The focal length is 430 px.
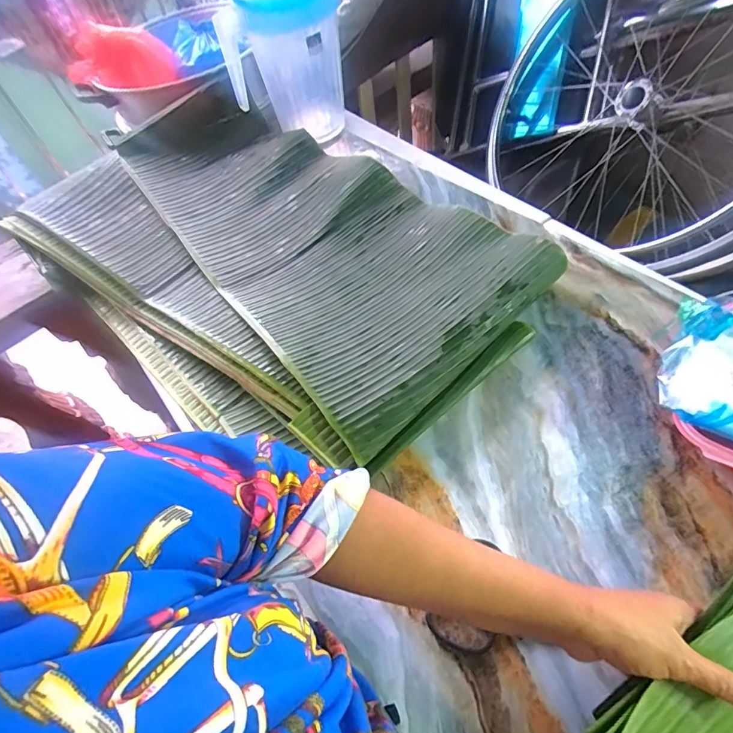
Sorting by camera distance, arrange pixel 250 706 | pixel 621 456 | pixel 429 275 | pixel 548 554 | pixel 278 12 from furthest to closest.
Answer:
pixel 278 12 → pixel 429 275 → pixel 621 456 → pixel 548 554 → pixel 250 706

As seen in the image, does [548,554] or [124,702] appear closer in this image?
[124,702]

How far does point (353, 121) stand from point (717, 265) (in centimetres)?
70.0

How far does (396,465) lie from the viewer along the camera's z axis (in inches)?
18.59

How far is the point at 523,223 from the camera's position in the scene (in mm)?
649

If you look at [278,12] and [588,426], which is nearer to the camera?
[588,426]

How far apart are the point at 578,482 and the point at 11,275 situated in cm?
105.1

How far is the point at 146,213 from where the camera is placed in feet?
2.221

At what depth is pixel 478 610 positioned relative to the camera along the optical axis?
30.2 cm

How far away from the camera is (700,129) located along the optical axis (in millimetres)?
801

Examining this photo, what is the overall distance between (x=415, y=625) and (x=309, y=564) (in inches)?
6.58

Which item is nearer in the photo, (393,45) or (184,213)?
(184,213)

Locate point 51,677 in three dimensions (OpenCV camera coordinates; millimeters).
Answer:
(-96, 95, 131)

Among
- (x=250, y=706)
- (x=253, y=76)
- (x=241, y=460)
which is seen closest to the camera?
(x=250, y=706)

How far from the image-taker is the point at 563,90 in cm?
83.4

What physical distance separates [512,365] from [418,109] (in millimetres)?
1119

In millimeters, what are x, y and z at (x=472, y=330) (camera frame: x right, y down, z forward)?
(122, -41, 500)

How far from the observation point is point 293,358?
502 mm

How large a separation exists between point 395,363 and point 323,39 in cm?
57.9

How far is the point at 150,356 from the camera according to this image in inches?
22.68

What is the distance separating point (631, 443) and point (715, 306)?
0.168 metres

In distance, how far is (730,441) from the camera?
41.5 centimetres

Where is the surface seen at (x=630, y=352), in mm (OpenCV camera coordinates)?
(313, -16, 516)
